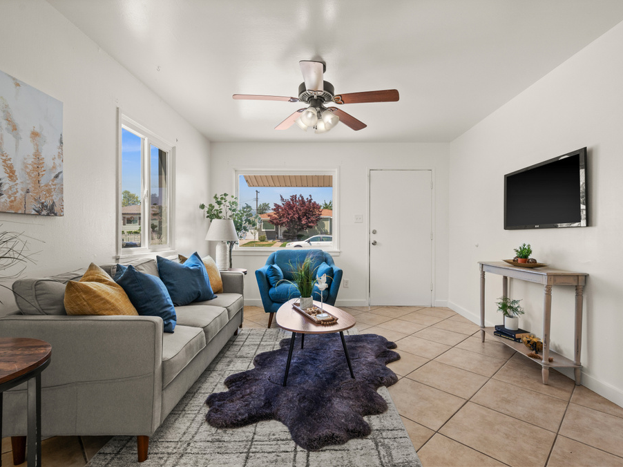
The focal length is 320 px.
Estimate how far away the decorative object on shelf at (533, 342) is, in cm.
257.2
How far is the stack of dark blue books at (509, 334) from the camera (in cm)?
285.2
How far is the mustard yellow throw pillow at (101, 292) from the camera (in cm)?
165.5
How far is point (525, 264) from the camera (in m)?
2.621
